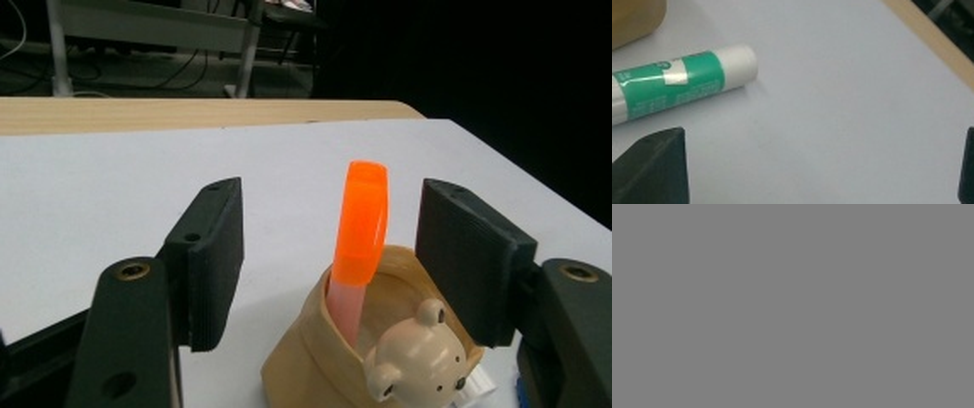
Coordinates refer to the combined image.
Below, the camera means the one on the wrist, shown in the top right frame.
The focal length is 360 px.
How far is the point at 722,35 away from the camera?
0.836 feet

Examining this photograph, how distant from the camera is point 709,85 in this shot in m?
0.201

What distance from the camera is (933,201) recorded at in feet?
0.830

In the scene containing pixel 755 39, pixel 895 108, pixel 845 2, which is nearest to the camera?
pixel 755 39

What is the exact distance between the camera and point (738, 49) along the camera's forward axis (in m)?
0.219

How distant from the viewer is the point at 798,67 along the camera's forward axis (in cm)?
27.1

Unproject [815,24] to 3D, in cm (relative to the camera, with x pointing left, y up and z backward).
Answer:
(-1.9, 6.5, -31.0)

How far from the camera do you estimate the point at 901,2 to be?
0.448 meters

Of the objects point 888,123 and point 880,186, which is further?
point 888,123

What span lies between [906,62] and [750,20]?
154mm

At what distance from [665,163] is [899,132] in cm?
22.6

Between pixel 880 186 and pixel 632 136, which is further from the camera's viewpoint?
pixel 880 186

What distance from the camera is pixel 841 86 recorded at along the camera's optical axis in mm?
279

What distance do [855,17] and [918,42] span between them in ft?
0.249

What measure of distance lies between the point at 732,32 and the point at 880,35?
0.498ft

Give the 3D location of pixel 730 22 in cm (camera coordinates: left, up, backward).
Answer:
(4.5, 5.7, -26.6)

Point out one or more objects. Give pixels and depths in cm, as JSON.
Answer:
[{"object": "glue stick", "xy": [665, 85], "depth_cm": 18.4}]

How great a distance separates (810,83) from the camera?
26.5 centimetres
